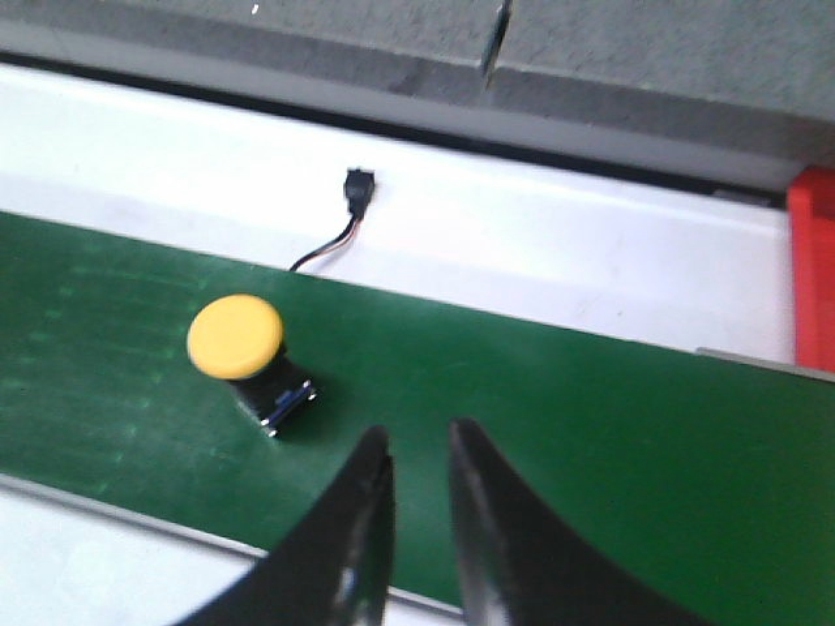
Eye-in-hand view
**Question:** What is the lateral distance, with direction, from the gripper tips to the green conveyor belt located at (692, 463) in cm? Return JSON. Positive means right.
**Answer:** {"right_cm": 12.9}

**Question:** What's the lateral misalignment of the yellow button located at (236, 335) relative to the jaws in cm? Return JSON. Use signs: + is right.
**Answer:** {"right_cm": -7.4}

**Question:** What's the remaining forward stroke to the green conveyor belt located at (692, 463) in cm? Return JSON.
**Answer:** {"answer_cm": 15.6}

